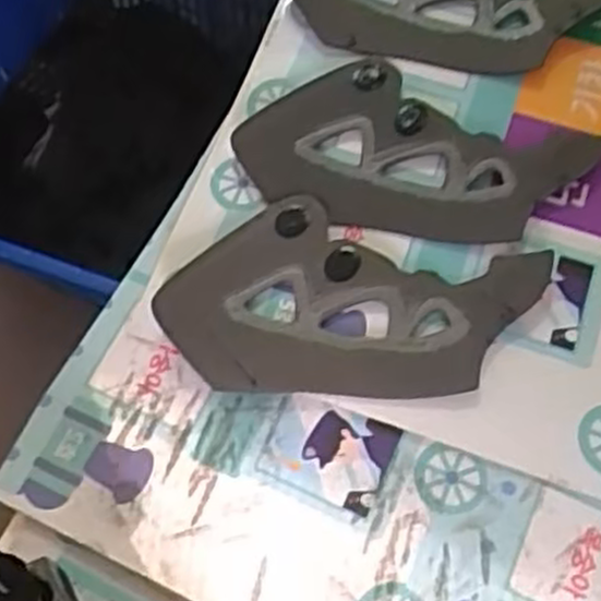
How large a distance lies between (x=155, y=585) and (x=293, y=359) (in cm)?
14.6

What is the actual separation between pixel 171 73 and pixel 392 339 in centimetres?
92.6

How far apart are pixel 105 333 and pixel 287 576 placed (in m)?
0.179

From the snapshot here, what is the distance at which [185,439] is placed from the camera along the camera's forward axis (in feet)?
1.634

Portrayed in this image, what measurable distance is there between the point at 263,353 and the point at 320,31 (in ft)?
0.840

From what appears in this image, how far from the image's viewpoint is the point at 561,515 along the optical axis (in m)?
0.484

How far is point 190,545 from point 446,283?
217 mm

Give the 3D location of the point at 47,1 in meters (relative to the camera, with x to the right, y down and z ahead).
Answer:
(-0.296, -0.349, 0.995)

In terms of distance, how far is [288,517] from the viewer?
1.583 ft

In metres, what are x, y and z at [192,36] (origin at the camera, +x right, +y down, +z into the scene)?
(-0.168, -0.410, 1.328)

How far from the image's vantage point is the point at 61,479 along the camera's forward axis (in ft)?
1.614

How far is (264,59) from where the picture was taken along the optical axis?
601 millimetres

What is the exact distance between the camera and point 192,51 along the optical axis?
1.319 metres

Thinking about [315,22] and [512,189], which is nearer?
[512,189]

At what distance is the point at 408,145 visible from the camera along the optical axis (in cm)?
56.9

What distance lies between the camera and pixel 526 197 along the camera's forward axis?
55.3 centimetres

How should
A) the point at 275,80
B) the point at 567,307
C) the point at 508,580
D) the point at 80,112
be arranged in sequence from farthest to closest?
the point at 80,112
the point at 275,80
the point at 567,307
the point at 508,580

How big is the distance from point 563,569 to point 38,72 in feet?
3.993

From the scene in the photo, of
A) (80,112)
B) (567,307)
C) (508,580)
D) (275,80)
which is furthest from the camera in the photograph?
(80,112)

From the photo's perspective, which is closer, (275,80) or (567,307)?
(567,307)

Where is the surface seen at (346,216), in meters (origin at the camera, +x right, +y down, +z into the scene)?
(0.029, -0.054, 0.554)

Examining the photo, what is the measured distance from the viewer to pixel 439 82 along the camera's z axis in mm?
596
